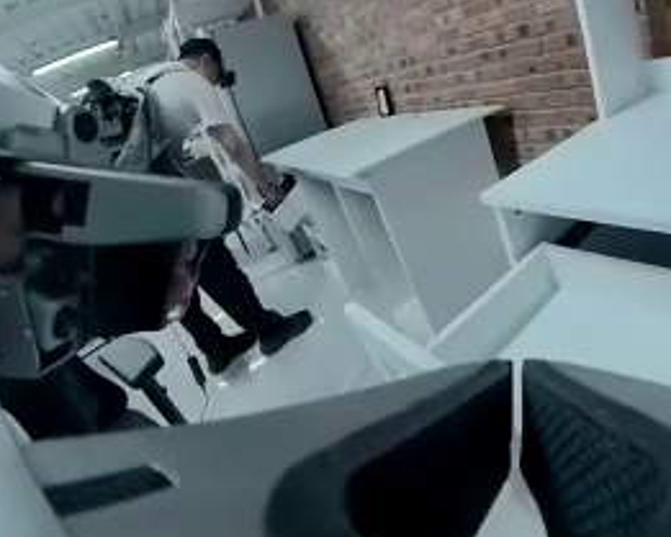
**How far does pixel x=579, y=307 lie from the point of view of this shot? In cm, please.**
~51.7 cm

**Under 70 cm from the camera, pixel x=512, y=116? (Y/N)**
N

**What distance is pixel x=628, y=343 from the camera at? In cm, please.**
~41.9 cm

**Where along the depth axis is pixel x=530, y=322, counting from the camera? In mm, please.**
~546 mm

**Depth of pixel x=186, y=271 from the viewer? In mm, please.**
~241 mm

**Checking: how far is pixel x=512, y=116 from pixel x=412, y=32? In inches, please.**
~24.5 in

